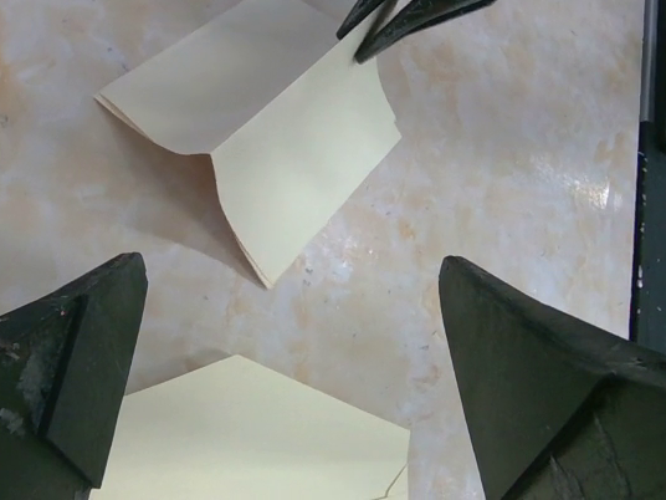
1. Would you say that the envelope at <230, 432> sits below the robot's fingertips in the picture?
yes
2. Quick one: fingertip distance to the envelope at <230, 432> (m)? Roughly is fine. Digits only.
0.15
